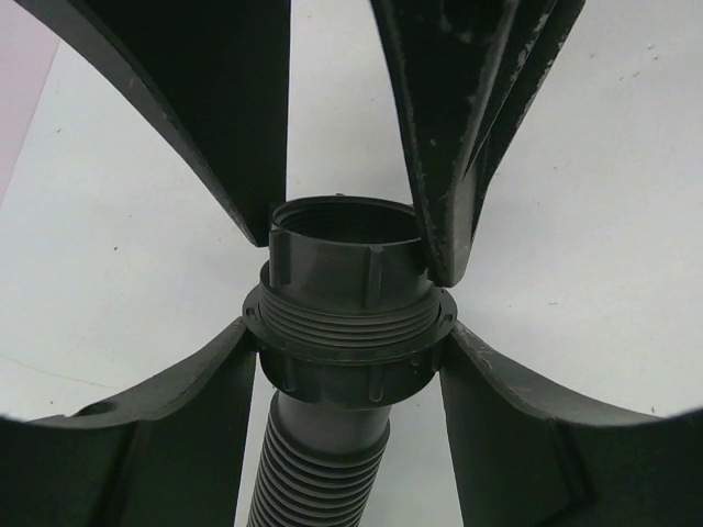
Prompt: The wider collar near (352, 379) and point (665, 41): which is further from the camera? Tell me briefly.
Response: The farther one is point (665, 41).

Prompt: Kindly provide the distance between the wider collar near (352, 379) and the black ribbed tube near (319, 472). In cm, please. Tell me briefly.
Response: It comes to 4.3 cm.

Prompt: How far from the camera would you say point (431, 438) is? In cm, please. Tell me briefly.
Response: I'd say 23.5 cm.

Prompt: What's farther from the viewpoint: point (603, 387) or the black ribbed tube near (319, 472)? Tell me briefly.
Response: That's point (603, 387).

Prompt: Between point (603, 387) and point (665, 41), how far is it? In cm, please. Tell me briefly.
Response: Somewhere around 20.5 cm.

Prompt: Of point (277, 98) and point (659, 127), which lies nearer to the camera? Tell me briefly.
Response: Point (277, 98) is closest.

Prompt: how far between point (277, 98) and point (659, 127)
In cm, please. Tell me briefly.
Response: About 22.3 cm.

